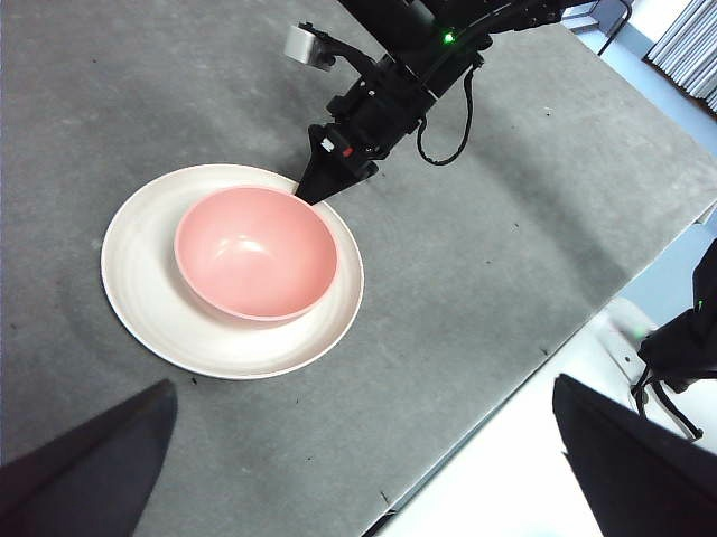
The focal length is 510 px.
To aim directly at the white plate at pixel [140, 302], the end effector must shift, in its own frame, down.
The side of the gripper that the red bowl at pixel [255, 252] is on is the left.
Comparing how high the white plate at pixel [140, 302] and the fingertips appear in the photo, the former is higher.
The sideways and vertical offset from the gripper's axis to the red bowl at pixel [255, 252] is 9.6 cm to the left and 6.8 cm down.
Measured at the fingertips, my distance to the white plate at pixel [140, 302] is 30.4 cm.
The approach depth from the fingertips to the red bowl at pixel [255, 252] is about 31.0 cm.
